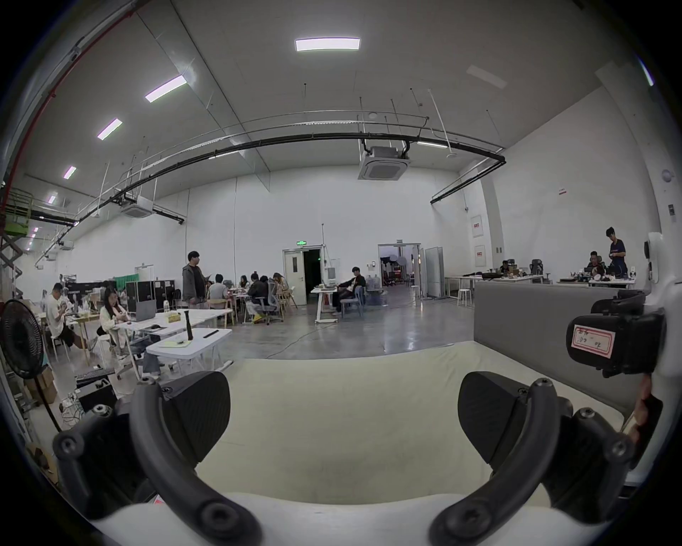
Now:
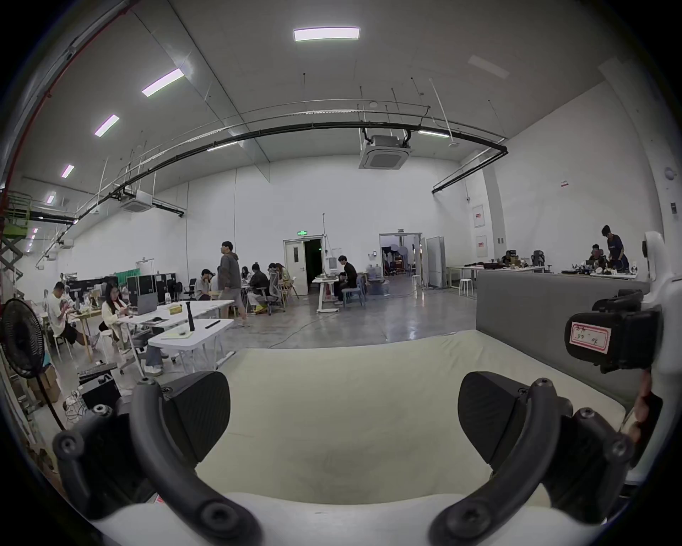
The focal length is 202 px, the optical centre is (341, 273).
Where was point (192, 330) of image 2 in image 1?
[190, 339]
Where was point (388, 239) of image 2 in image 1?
[387, 250]
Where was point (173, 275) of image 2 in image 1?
[171, 282]
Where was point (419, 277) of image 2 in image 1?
[418, 287]
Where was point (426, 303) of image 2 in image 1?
[425, 313]
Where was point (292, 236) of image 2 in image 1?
[291, 246]
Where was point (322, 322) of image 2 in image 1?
[320, 333]
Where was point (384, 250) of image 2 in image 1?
[382, 260]
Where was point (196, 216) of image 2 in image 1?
[196, 224]
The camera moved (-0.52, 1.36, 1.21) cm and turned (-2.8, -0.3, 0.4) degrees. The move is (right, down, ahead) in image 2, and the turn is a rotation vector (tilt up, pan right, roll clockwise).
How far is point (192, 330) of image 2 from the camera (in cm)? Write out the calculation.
In image 1: (190, 339)
Lens distortion: too large to triangulate
Estimated depth ≈ 113.3 cm
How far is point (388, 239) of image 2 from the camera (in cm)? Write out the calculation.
In image 1: (387, 250)
Lens distortion: small
With the camera's turn undone = (387, 250) rotated by (2.8, 0.3, -0.4) degrees = (388, 240)
Shift in y = 240 - 239 = 1 px, too small to triangulate
Estimated depth ≈ 803.6 cm
